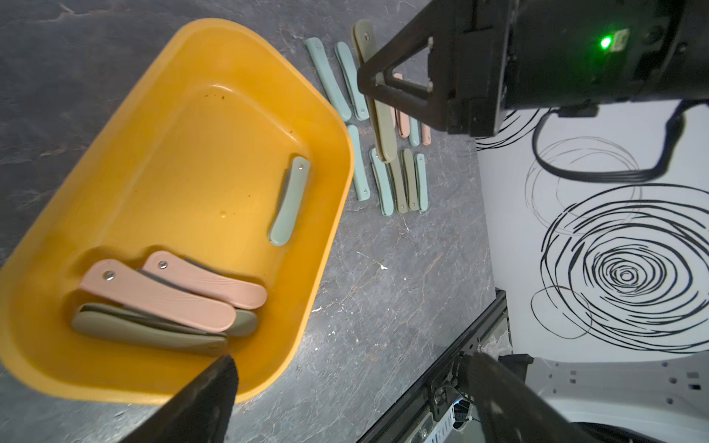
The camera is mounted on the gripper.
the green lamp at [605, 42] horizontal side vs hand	right
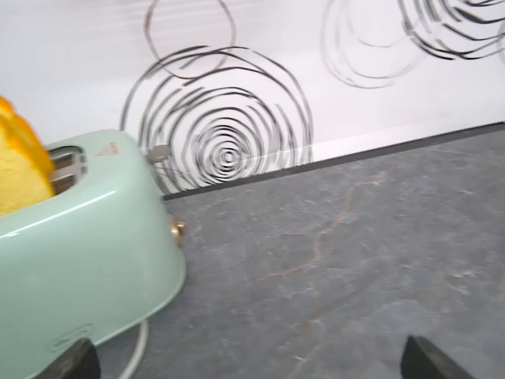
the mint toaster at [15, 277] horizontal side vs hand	left
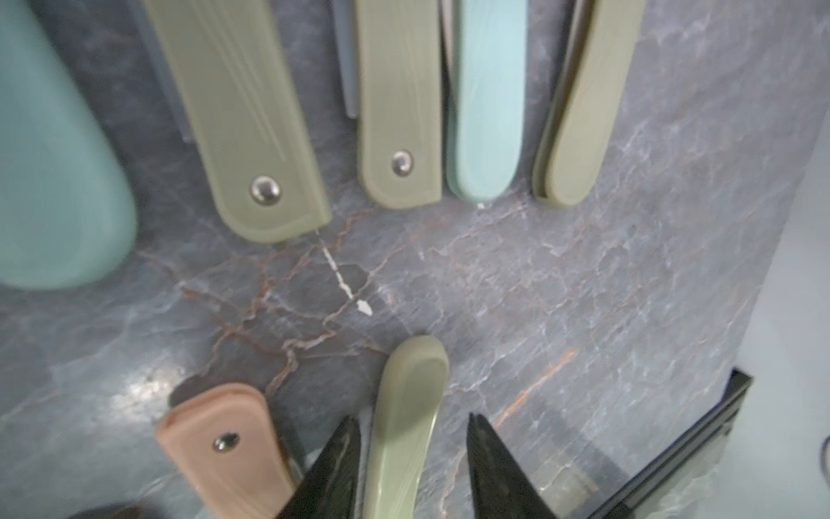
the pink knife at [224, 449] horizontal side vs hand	left
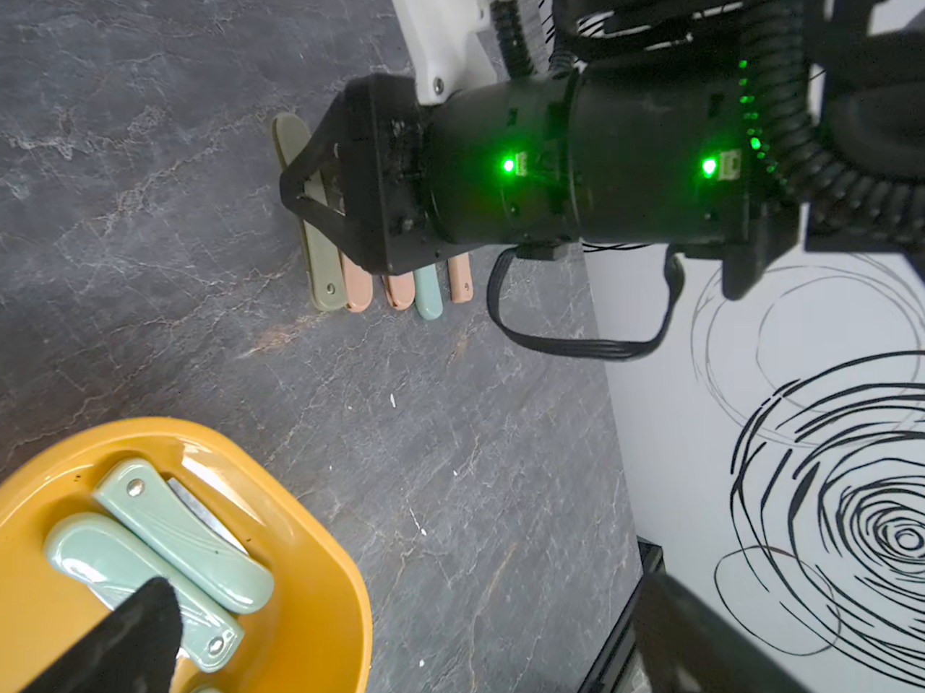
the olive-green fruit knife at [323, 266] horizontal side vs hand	left
